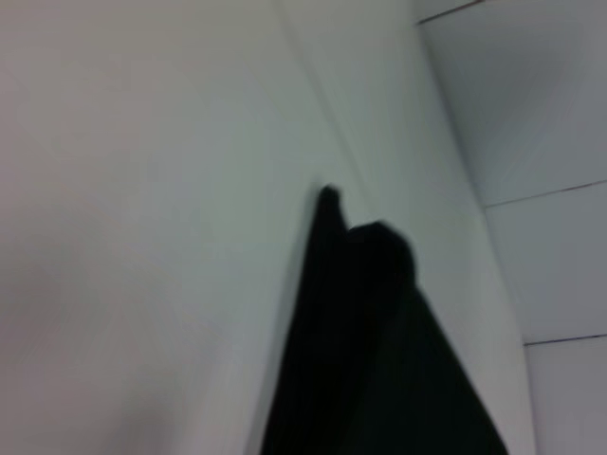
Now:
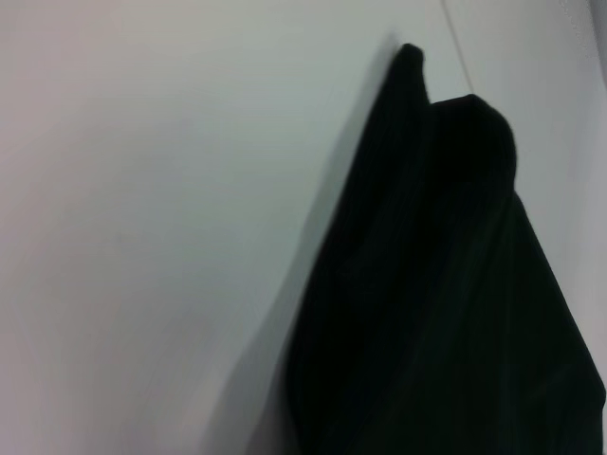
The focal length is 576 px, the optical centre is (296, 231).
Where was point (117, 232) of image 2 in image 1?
[144, 341]
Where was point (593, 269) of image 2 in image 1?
[479, 368]
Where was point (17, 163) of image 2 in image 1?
[90, 297]
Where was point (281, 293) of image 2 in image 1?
[245, 386]
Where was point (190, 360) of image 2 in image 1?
[190, 436]
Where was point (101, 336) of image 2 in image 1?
[137, 415]
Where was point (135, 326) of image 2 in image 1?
[156, 409]
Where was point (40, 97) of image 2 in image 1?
[101, 253]
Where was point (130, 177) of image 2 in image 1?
[150, 303]
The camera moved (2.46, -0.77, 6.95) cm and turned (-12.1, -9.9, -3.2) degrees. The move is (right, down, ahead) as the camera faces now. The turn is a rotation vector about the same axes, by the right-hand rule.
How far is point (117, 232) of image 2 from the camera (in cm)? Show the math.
Same point in image 1: (144, 341)
Lens distortion: small
With the camera's turn undone = (144, 341) rotated by (12.1, 9.9, 3.2) degrees = (246, 211)
Parallax in x = 246 − 117 = 129 px
Pixels from centre = 246 − 296 = -50 px
Depth = (focal length × move right − pixels from centre × move ahead) / parallax = (576 × 2.46 − (-50) × 6.95) / 129 = (1416.96 − (-347.5)) / 129 = 1764.46 / 129 = 13.7 cm
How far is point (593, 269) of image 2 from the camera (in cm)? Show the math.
Same point in image 1: (479, 368)
Lens distortion: small
With the camera's turn undone = (479, 368) rotated by (12.1, 9.9, 3.2) degrees = (584, 262)
Parallax in x = 584 − 593 = -9 px, too small to triangulate
Estimated depth ≈ 70.5 cm
